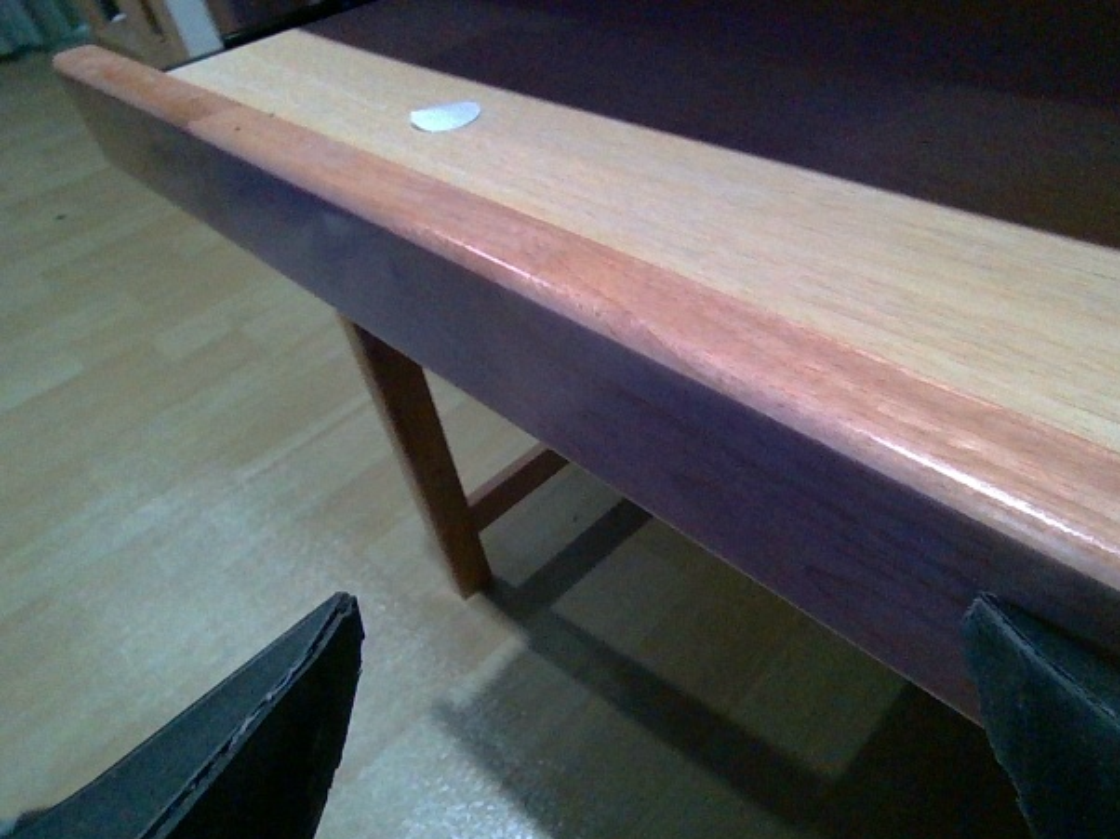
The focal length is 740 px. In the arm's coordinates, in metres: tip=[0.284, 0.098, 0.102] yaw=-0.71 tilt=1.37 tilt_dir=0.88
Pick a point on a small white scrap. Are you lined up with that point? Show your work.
Small white scrap: pixel (445, 114)
Going straight down, the gripper lands at: (653, 658)
Offset right in the image ≈ -0.064 m
Offset up in the image ≈ 0.218 m
Image right, in the arm's axes = (cos(yaw), sin(yaw)) = (cos(-0.71), sin(-0.71)) = (0.758, -0.652)
Image up, in the arm's axes = (-sin(yaw), cos(yaw)) = (0.652, 0.758)
Move = offset right × image right + offset up × image up = -0.064 × (0.758, -0.652) + 0.218 × (0.652, 0.758) = (0.094, 0.207) m
Goal = tip + move = (0.284, 0.098) + (0.094, 0.207) = (0.378, 0.305) m
Distance to move = √(0.094² + 0.207²) = 0.227 m
Lined up (within 0.02 m)? 0.227 ≥ 0.02, so no
